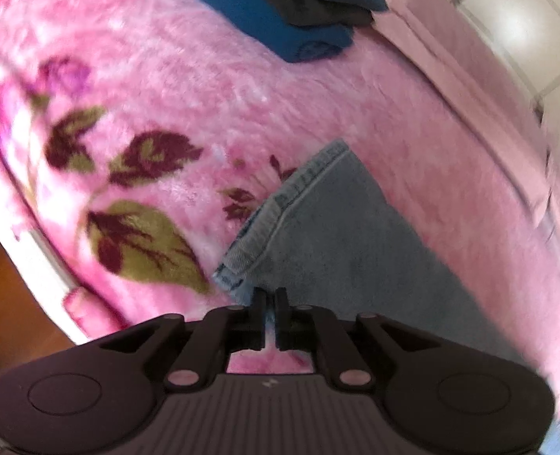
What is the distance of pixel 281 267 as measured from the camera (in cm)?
17.3

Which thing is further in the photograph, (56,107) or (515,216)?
(515,216)

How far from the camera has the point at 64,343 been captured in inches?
5.04

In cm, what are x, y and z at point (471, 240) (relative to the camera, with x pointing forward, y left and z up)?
(36.1, -27.9, -2.0)

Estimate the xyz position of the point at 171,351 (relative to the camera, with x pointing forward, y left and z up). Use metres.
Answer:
(0.075, 0.031, -0.036)

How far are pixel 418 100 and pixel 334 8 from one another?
296 mm

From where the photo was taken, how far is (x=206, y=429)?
0.04 metres

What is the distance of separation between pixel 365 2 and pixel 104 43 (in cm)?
30.3

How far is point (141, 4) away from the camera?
0.23 metres

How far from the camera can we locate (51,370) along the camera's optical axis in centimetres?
4.9

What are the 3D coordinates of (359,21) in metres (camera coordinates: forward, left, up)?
(0.334, -0.116, 0.293)

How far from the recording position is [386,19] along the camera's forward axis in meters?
0.46

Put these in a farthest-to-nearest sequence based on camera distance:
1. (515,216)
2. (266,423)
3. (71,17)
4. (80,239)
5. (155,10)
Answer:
(515,216), (155,10), (71,17), (80,239), (266,423)

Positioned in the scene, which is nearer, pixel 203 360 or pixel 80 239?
pixel 203 360

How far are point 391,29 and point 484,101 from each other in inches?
10.12

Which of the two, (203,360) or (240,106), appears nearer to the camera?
(203,360)

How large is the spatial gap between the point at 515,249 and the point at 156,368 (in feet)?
2.16

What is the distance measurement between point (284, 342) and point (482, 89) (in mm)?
681

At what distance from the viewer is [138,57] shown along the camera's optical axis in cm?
20.2

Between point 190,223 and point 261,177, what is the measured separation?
0.07m

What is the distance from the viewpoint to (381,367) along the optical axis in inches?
2.75

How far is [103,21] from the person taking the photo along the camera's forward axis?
197mm

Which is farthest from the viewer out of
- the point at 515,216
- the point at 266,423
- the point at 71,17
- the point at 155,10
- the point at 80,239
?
the point at 515,216
